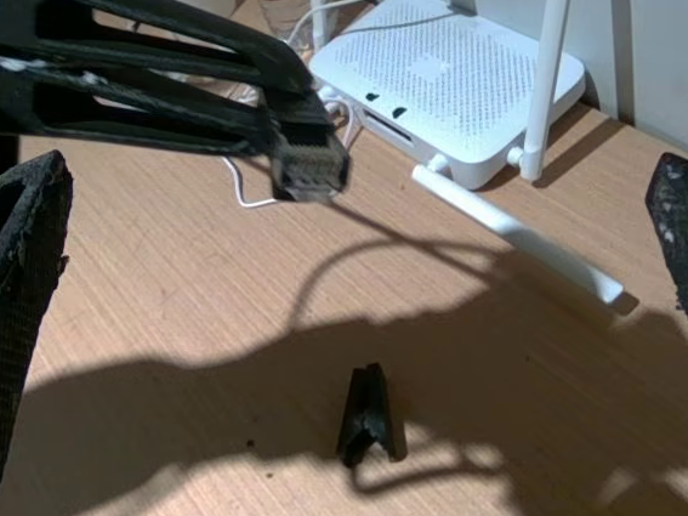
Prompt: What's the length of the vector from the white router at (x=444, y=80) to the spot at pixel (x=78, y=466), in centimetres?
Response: 36.2cm

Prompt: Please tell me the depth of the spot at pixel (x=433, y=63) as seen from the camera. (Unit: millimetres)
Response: 576mm

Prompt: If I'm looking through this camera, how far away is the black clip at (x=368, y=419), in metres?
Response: 0.451m

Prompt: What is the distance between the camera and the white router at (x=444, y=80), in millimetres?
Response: 564mm

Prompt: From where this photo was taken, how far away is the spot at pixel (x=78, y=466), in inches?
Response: 20.0in

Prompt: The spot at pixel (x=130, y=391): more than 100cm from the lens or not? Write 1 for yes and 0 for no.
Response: 0

